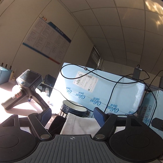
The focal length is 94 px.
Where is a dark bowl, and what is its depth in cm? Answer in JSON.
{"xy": [72, 109], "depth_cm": 35.3}
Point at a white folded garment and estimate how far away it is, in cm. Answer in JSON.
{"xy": [80, 125], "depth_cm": 16.8}
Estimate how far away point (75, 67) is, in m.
0.489
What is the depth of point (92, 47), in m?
3.284
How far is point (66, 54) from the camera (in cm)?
241.8
